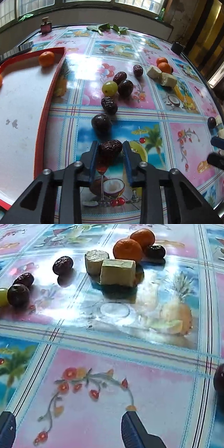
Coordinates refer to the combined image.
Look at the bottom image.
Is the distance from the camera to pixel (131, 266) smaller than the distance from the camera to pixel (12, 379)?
no
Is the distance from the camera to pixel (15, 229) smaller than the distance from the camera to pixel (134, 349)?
no
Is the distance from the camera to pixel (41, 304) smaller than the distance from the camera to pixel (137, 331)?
no
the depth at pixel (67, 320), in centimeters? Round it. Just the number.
21
